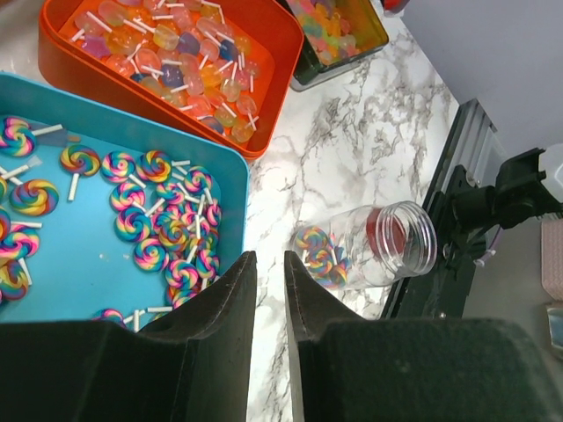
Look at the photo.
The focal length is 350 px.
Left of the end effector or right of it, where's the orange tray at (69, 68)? Left
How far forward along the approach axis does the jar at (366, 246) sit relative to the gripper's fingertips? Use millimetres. Around 77 millimetres
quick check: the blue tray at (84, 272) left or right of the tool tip Left
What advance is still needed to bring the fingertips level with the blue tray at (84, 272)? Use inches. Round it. Around 2 inches
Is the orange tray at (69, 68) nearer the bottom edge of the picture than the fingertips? No
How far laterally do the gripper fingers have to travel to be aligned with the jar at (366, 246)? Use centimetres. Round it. Right by 7 centimetres
